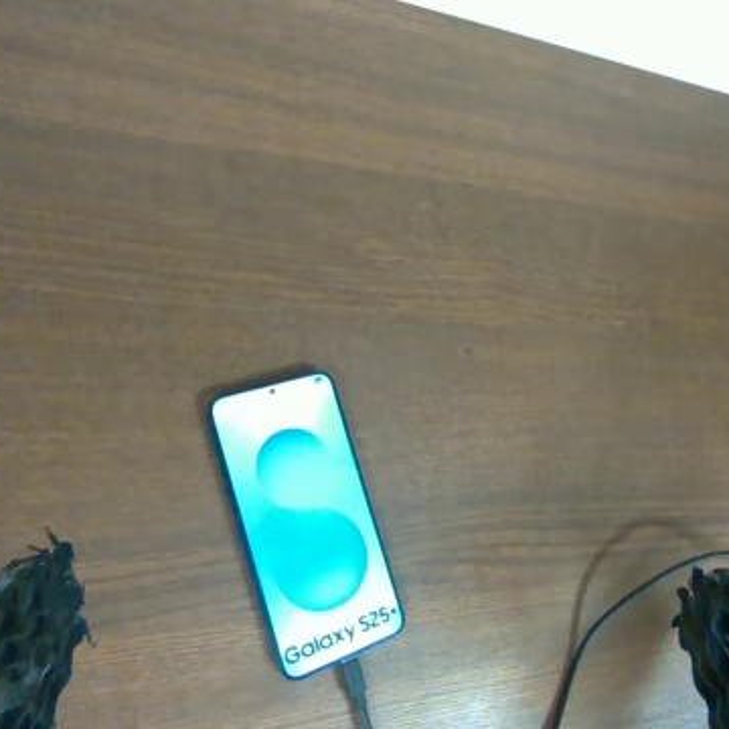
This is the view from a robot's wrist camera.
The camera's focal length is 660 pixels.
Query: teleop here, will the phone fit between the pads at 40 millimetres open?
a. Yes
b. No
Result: b.
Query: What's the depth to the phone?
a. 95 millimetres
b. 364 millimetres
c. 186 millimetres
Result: b.
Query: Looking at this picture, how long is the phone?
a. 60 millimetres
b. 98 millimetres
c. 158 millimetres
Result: c.
